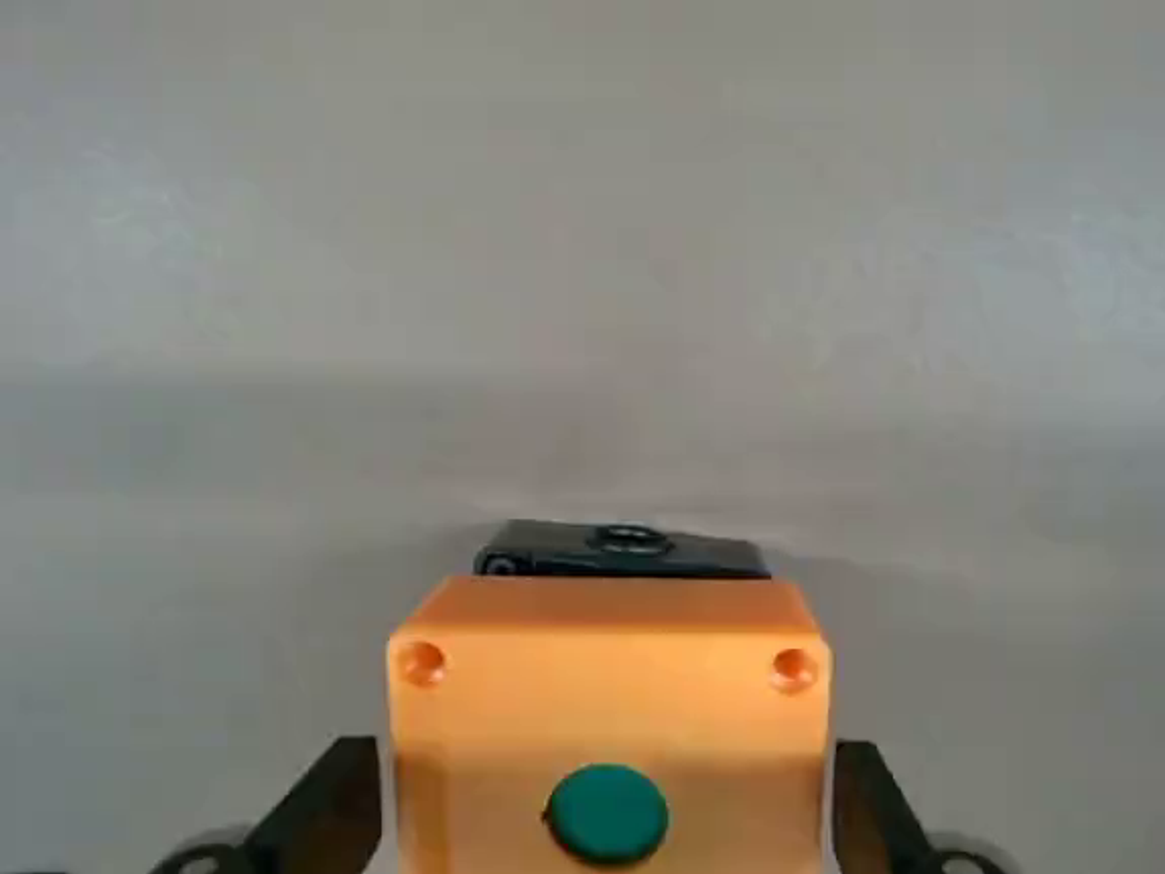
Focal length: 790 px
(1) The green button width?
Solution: 2.2 cm
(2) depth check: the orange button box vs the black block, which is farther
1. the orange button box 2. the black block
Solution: 2
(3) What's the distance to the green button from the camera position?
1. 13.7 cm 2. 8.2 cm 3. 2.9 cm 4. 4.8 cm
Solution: 1
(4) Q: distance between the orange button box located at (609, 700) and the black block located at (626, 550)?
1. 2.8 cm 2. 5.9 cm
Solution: 2
